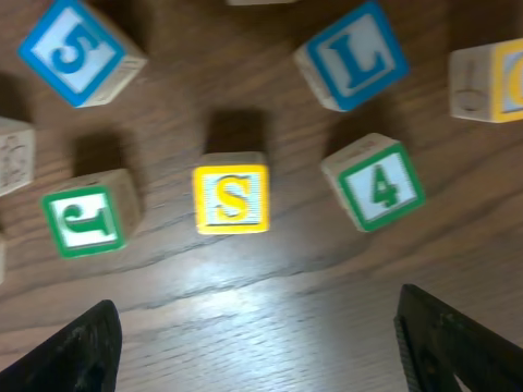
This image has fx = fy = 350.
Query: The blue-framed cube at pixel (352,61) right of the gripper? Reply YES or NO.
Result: YES
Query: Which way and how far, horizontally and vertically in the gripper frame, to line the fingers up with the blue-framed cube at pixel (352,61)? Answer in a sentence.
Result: In the gripper's own frame, pointing the fingers straight at the blue-framed cube at pixel (352,61) calls for a shift of 0.039 m right and 0.062 m up.
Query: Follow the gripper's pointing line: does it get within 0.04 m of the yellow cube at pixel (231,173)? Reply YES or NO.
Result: YES
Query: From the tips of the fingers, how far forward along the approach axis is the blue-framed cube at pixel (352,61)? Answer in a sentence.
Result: The approach depth from the fingertips to the blue-framed cube at pixel (352,61) is about 0.069 m.
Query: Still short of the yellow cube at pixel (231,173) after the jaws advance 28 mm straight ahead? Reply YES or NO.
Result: YES
